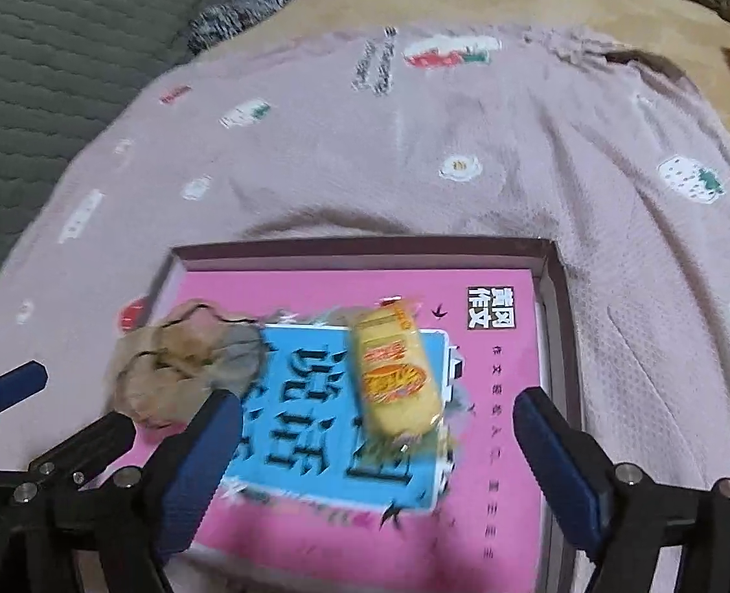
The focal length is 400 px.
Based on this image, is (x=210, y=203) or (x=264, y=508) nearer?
(x=264, y=508)

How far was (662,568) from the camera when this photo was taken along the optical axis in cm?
13.2

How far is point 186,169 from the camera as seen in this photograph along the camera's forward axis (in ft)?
1.390

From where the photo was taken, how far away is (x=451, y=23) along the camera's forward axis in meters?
0.568

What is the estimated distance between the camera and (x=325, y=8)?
0.821m

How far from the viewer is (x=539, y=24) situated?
531 millimetres

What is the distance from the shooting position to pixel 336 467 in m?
0.219

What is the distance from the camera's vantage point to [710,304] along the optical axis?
20.5 cm

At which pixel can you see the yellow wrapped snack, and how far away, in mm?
[398,377], 214 mm

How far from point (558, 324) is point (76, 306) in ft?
1.452

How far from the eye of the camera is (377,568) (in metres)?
0.181

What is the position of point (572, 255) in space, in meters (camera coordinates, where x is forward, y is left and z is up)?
(0.253, -0.146, 0.028)

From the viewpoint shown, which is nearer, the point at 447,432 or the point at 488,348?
the point at 447,432

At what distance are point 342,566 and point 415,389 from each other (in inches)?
4.38

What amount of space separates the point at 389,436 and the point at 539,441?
11.8 centimetres

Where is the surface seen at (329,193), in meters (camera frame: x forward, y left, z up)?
(0.338, 0.031, 0.089)

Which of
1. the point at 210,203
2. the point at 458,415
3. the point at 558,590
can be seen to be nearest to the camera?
the point at 558,590

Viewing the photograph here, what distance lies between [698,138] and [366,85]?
0.407 meters
